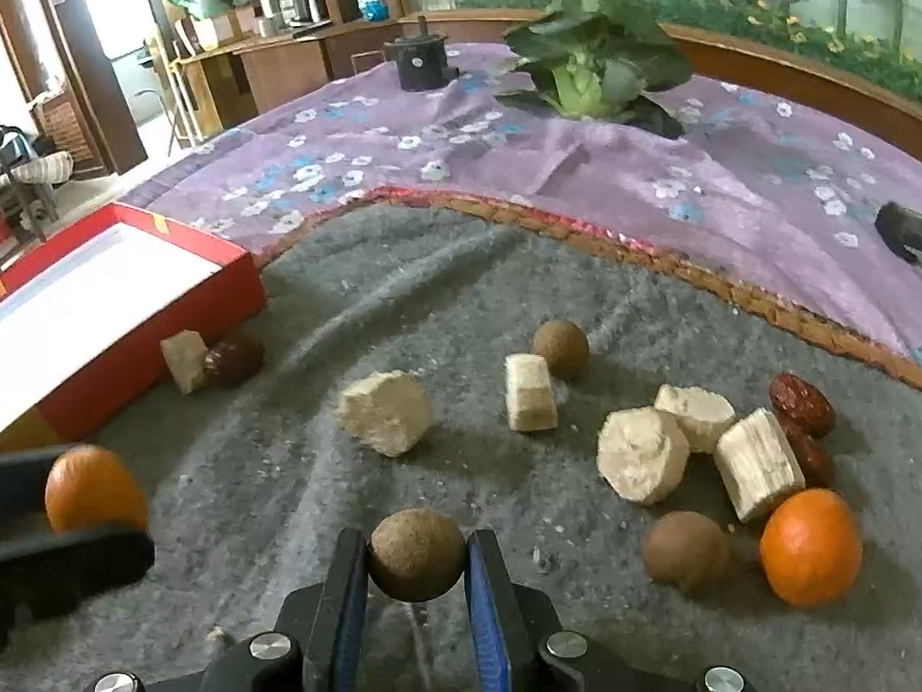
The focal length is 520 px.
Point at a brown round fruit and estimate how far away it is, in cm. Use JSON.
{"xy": [417, 548], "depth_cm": 11.2}
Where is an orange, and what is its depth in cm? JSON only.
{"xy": [810, 540], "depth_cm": 10.8}
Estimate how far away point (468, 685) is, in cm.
12.9
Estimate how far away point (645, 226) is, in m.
0.244
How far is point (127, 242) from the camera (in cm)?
35.2
